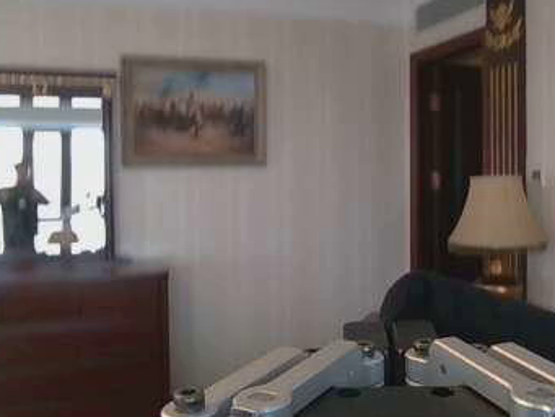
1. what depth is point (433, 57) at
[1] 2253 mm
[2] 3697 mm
2
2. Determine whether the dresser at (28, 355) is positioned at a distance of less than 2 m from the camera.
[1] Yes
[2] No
2
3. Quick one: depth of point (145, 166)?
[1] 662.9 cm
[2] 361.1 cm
2
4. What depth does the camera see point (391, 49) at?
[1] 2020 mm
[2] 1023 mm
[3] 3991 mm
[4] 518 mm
3
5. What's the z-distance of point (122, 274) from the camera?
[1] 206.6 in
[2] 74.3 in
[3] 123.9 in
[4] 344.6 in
3
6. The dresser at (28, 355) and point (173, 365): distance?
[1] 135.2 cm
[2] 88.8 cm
2
